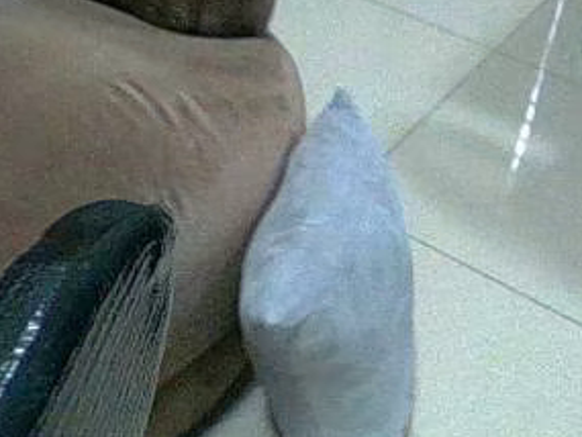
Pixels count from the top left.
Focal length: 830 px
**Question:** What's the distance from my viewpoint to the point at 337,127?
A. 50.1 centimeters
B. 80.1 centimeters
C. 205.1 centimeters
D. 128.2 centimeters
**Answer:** B

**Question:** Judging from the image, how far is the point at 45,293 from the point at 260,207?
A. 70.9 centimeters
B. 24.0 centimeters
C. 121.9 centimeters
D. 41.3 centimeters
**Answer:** A

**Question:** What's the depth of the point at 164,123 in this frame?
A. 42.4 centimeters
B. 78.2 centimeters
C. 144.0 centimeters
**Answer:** B

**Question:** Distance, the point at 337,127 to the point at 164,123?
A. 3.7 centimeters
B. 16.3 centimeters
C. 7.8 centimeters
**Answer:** B

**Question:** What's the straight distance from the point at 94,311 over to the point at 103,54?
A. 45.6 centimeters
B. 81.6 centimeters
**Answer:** B

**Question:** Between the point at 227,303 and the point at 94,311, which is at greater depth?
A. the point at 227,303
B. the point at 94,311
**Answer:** A

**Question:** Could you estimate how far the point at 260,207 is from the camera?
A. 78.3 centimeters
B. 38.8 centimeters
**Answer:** A

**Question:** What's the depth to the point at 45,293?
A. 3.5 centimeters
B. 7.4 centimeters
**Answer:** B

